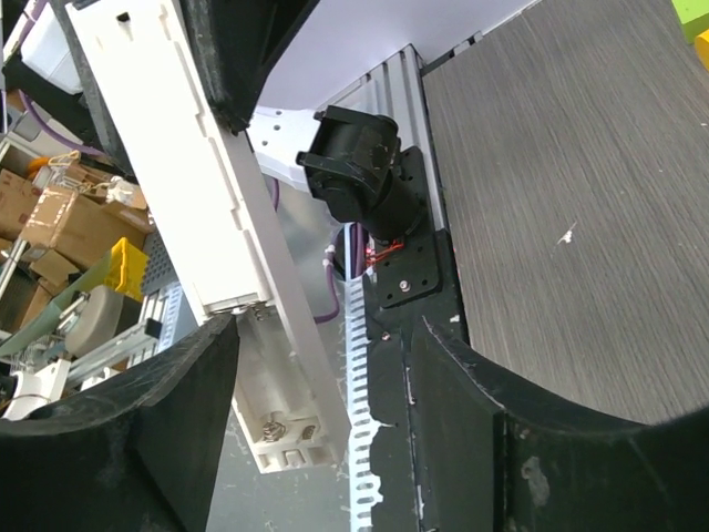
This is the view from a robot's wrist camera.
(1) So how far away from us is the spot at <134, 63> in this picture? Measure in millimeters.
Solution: approximately 121 mm
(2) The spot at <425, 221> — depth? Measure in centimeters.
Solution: approximately 50.1 cm
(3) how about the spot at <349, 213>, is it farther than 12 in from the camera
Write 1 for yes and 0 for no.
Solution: 1
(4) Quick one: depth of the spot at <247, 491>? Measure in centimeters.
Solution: approximately 49.1 cm
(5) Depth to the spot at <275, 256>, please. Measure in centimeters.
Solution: approximately 13.7 cm
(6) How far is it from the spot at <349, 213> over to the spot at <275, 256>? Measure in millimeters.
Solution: approximately 316 mm
